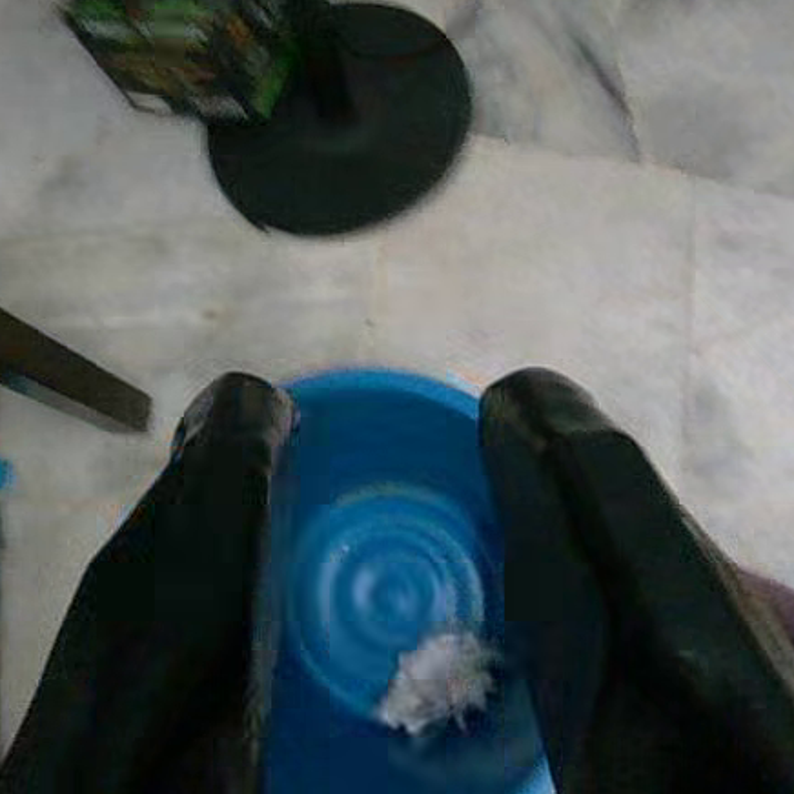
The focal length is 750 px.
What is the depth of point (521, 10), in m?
0.764
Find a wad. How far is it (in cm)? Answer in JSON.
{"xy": [437, 678], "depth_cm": 55.0}
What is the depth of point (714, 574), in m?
0.062
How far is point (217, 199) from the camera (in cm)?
77.3
